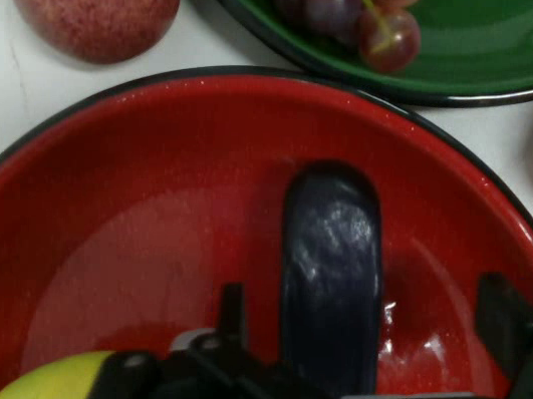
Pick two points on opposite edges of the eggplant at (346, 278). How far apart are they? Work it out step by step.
Real size ≈ 3.3 cm
Edge pixels: (281, 277), (382, 280)
Size in pixels = sqrt((382 - 281)^2 + (280 - 277)^2) = 101 px
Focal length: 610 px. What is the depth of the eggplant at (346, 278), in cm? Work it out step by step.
Distance = focal length * real size / size in pixels = 610 * 3.3 / 101 = 19.9 cm
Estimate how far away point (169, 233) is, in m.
0.233
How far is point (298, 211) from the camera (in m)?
0.201
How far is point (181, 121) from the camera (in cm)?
21.1
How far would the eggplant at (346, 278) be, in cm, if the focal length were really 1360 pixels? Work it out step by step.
Distance = focal length * real size / size in pixels = 1360 * 3.3 / 101 = 44.4 cm
